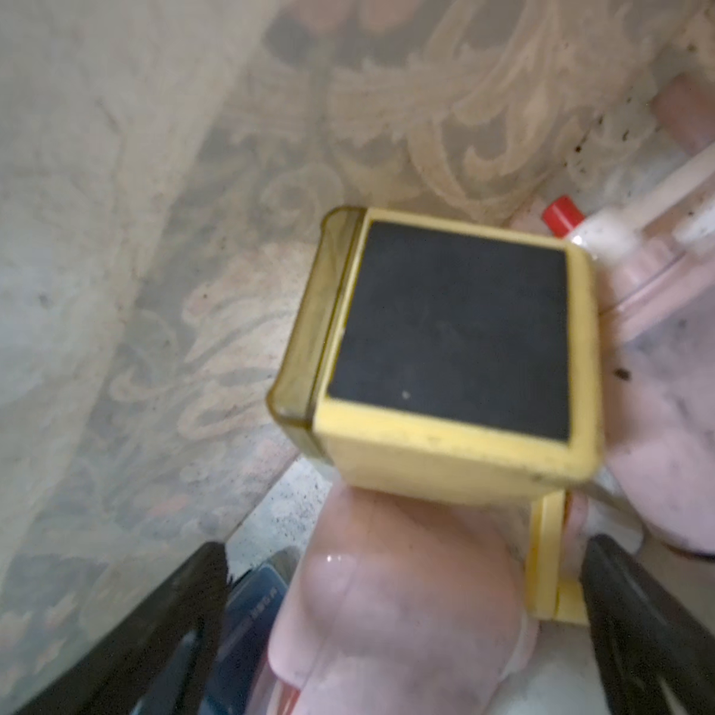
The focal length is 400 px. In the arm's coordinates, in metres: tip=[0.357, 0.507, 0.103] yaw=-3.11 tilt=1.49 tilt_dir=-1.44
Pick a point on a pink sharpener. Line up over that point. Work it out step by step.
Pink sharpener: at (398, 594)
Where the gripper would land: (526, 636)
Error right in the picture: about -0.020 m
Error up in the picture: about 0.007 m
Picture right, in the arm's axes = (cos(yaw), sin(yaw)) = (cos(-3.11), sin(-3.11)) = (-1.000, -0.032)
Picture up, in the arm's axes = (-sin(yaw), cos(yaw)) = (0.032, -1.000)
Move = error right * picture right + error up * picture up = -0.020 * (-1.000, -0.032) + 0.007 * (0.032, -1.000) = (0.020, -0.006) m
Goal = tip + move = (0.357, 0.507) + (0.020, -0.006) = (0.377, 0.501) m
Distance to move = sqrt(0.020^2 + (-0.006)^2) = 0.021 m
Lined up before moving (within 0.02 m)? 0.021 >= 0.02, so no
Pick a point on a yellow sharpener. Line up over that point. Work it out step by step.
Yellow sharpener: at (447, 347)
Where the gripper would land: (526, 636)
Error right in the picture: about 0.046 m, ignoring height (the point only appears left of the landing spot because of the viewpoint)
Error up in the picture: about 0.007 m
Picture right, in the arm's axes = (cos(yaw), sin(yaw)) = (cos(-3.11), sin(-3.11)) = (-1.000, -0.032)
Picture up, in the arm's axes = (-sin(yaw), cos(yaw)) = (0.032, -1.000)
Move = error right * picture right + error up * picture up = 0.046 * (-1.000, -0.032) + 0.007 * (0.032, -1.000) = (-0.046, -0.008) m
Goal = tip + move = (0.357, 0.507) + (-0.046, -0.008) = (0.311, 0.499) m
Distance to move = sqrt((-0.046)^2 + (-0.008)^2) = 0.047 m
Lined up before moving (within 0.02 m)? 0.047 >= 0.02, so no
